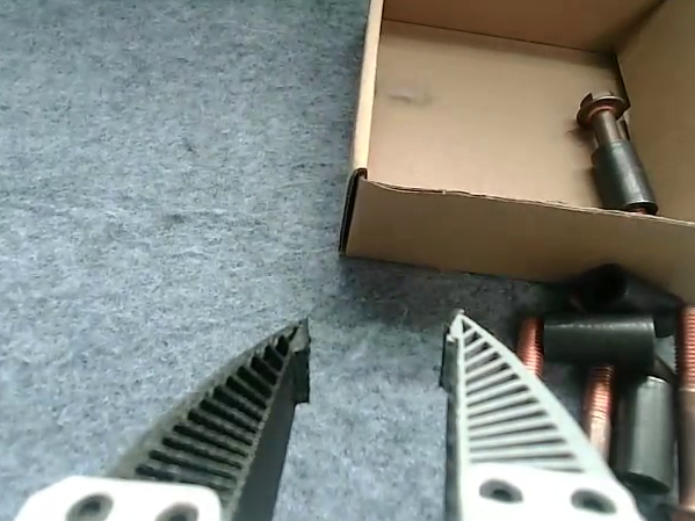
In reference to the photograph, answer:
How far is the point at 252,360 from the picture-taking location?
0.113m

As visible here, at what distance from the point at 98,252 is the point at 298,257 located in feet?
0.248

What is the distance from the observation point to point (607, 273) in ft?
0.618

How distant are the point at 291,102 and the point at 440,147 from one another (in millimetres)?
73

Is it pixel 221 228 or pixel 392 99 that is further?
pixel 392 99

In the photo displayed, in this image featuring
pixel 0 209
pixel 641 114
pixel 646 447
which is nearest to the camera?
pixel 646 447

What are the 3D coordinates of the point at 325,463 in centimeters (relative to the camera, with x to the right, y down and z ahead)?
(-0.7, 6.4, 16.7)

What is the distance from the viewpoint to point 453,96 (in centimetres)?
25.3

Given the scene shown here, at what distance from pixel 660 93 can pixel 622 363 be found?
0.138 meters

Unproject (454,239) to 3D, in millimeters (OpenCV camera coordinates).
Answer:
(38, -7, 185)

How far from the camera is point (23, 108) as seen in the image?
0.753ft

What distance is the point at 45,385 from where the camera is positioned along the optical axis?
0.562 ft

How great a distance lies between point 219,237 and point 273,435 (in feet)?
0.388

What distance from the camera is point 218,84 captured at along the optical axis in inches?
9.72

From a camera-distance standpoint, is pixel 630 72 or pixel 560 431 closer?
pixel 560 431

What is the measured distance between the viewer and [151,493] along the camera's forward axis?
2.93 inches

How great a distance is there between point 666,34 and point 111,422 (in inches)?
11.38

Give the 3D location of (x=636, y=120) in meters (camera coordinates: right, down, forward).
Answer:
(0.136, -0.066, 0.249)

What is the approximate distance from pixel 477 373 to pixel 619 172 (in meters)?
0.152

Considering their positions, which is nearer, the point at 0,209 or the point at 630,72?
the point at 0,209

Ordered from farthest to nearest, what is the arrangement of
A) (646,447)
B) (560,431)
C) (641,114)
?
(641,114), (646,447), (560,431)

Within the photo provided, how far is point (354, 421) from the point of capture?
17.4 cm

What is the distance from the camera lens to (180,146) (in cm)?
22.6
